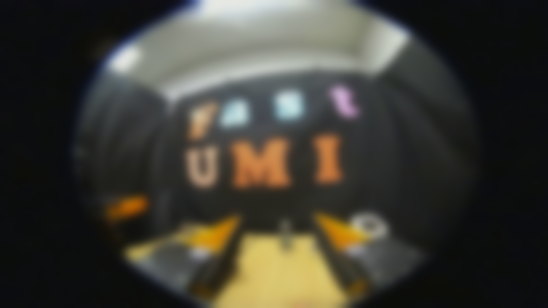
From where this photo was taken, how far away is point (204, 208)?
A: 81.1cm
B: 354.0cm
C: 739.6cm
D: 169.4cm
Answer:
A: 81.1cm
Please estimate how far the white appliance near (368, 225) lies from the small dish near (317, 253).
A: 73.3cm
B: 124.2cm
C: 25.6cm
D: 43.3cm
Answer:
C: 25.6cm
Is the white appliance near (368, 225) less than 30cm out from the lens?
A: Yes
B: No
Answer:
B: No
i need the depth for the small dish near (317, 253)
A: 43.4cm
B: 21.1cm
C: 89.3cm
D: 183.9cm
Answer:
A: 43.4cm
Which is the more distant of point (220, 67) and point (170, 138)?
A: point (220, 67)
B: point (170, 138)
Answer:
A: point (220, 67)
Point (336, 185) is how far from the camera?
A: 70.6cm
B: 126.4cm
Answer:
A: 70.6cm
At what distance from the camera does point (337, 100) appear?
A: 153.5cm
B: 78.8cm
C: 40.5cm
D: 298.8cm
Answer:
B: 78.8cm
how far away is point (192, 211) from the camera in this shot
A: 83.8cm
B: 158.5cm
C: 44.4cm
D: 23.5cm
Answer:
A: 83.8cm
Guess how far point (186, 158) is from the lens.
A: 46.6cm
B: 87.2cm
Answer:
B: 87.2cm
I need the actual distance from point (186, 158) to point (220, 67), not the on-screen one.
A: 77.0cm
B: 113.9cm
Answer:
B: 113.9cm
